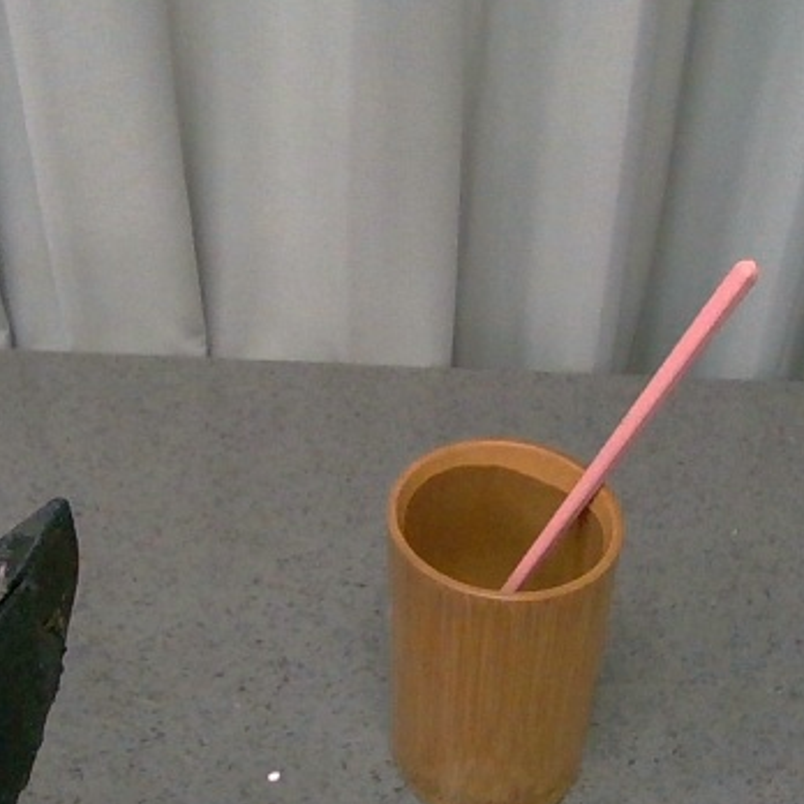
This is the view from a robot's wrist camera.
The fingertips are 0.28 m off the tabletop.
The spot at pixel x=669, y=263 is 0.06 m above the tabletop.
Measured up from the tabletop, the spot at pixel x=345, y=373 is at 0.00 m.
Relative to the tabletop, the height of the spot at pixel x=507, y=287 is 0.04 m.
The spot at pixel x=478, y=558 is 0.08 m above the tabletop.
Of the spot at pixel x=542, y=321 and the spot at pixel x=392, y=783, the spot at pixel x=392, y=783 is lower.
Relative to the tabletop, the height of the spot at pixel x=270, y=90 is 0.19 m.
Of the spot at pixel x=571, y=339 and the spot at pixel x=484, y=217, the spot at pixel x=484, y=217 is higher.
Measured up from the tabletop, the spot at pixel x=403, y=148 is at 0.16 m.
